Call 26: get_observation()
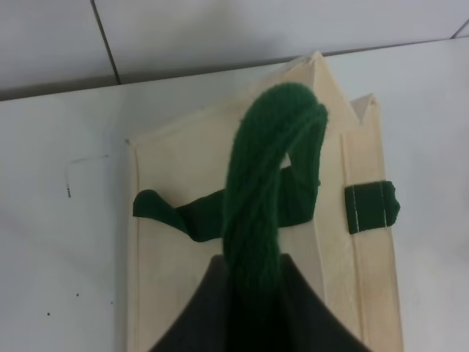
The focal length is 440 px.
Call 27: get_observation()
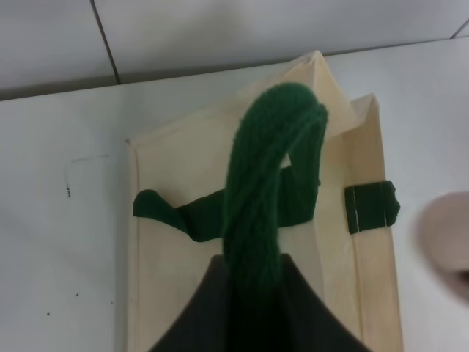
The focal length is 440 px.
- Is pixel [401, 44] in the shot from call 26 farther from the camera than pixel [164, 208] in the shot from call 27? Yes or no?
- yes
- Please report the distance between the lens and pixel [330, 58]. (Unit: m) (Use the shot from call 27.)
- 0.527 m
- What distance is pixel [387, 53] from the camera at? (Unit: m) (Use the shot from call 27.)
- 0.535 m
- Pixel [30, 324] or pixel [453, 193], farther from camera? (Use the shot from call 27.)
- pixel [453, 193]
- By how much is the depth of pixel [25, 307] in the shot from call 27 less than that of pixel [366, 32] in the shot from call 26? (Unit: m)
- 0.083 m
